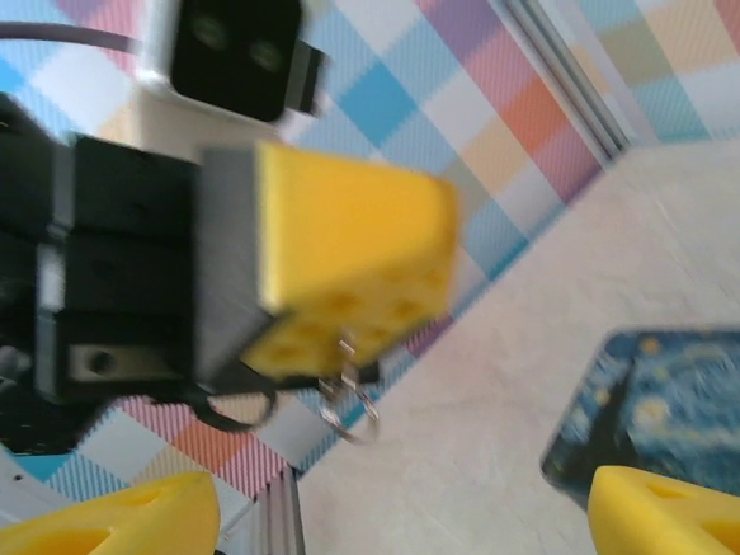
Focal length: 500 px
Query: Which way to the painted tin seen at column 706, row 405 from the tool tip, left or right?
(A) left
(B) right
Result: B
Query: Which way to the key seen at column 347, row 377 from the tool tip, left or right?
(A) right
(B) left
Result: B
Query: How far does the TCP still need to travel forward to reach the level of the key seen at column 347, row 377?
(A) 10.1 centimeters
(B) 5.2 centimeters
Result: B
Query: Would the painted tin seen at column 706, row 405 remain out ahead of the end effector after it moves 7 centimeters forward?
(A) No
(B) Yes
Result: B
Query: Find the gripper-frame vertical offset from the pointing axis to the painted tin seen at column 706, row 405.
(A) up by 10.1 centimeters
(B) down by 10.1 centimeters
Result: B
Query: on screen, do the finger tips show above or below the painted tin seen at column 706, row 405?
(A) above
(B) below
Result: B
